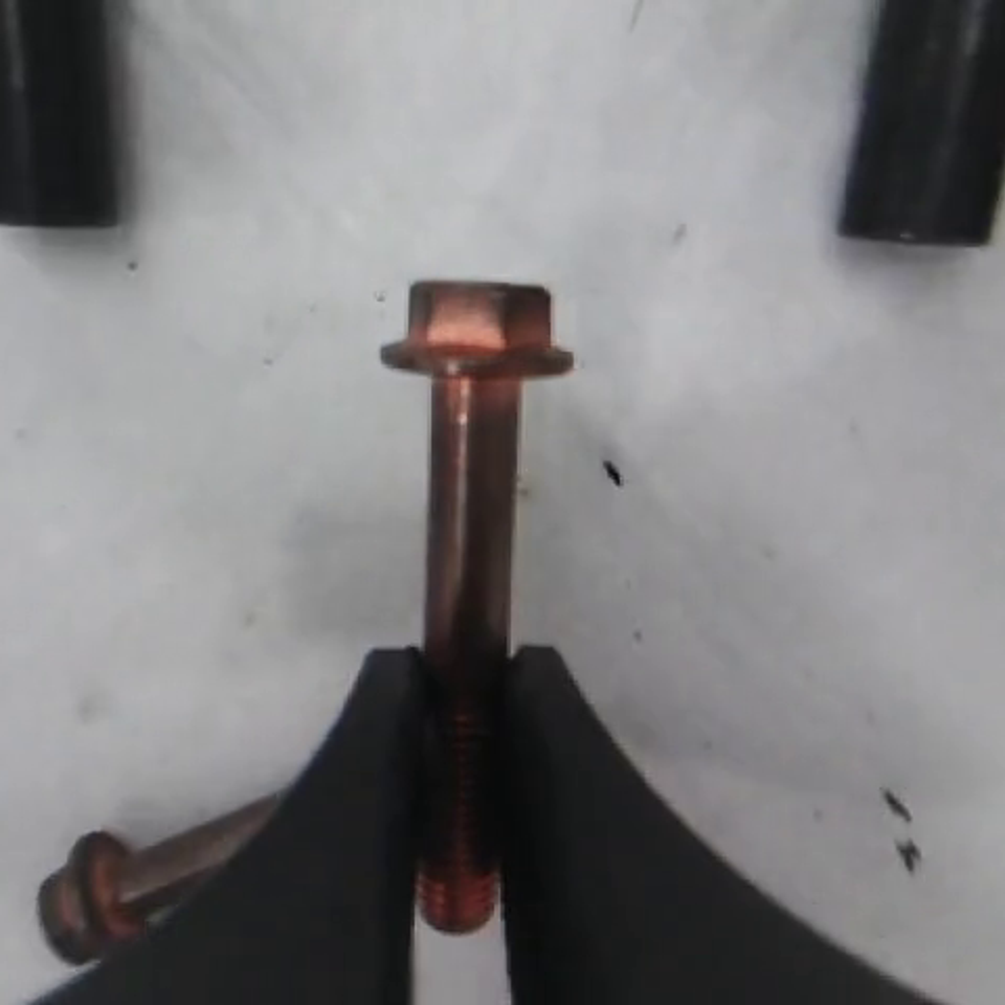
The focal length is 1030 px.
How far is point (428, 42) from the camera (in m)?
0.139
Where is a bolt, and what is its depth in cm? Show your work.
Pixel: (467, 503)
Endpoints: (477, 283), (477, 928)
Apparent span = 928 - 283 = 645 px
True span: about 7.0 cm
Depth = focal length * true span / apparent span = 1030 * 7.0 / 645 = 11.2 cm
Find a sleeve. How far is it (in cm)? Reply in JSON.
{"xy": [32, 105], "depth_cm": 12.9}
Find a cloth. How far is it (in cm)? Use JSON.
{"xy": [193, 524], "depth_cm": 15.9}
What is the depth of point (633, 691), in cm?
16.4
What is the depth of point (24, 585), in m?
0.162
